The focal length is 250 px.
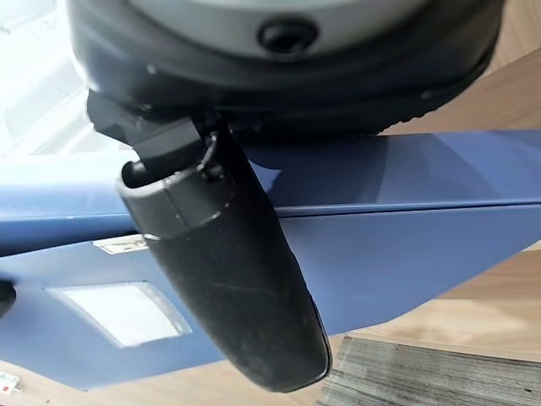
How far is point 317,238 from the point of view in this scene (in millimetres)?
102

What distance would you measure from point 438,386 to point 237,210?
2.652 feet

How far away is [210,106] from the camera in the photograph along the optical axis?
0.200ft

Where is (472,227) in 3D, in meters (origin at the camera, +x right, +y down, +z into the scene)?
(0.083, 0.007, 0.105)

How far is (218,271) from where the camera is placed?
6.5 centimetres

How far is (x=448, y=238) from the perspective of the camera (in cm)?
10.9

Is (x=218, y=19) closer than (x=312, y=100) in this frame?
Yes

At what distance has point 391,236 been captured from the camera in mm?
104

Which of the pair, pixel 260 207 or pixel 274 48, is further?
pixel 260 207

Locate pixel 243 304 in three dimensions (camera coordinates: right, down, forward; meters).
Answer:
(-0.007, 0.026, 0.071)

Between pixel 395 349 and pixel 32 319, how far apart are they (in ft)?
2.73

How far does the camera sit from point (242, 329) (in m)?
0.07

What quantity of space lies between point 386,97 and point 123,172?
0.223 feet

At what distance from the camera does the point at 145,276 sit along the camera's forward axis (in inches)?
4.64

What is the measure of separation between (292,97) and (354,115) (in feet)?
0.08

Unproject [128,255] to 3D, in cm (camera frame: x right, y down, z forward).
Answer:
(-6.2, 1.9, 11.3)

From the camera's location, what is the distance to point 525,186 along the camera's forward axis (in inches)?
3.69

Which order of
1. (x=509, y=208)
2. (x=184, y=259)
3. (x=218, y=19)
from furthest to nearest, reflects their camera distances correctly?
(x=509, y=208) → (x=184, y=259) → (x=218, y=19)

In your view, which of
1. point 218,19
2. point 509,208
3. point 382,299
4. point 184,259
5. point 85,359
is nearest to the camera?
point 218,19

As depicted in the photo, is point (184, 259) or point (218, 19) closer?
point (218, 19)

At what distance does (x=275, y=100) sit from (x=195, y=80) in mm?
19

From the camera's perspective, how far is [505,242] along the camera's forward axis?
10.7 cm

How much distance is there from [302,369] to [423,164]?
0.09 metres
